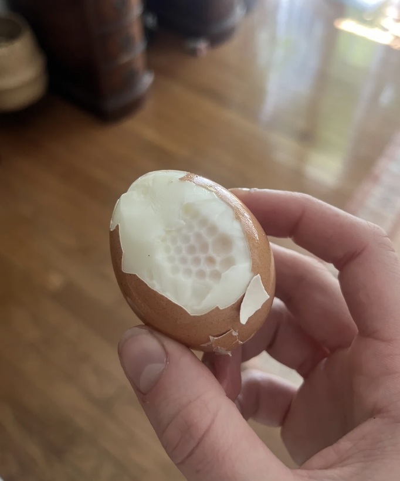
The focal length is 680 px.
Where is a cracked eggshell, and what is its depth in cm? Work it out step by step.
Position in the image: (217, 318)
Edges: (150, 325), (268, 243)
Size in pixels = √((268 − 150)² + (325 − 243)²) = 144 px
Physical size ≈ 4.2 cm
Distance = focal length × physical size / size in pixels = 680 × 4.2 / 144 = 19.8 cm
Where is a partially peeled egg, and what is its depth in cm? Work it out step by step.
Position in the image: (192, 260)
Edges: (136, 180), (247, 339)
Size in pixels = √((247 − 136)² + (339 − 180)²) = 194 px
Physical size ≈ 5.7 cm
Distance = focal length × physical size / size in pixels = 680 × 5.7 / 194 = 20.0 cm
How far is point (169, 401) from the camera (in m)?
0.190
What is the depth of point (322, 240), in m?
0.239
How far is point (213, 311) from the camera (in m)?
0.196
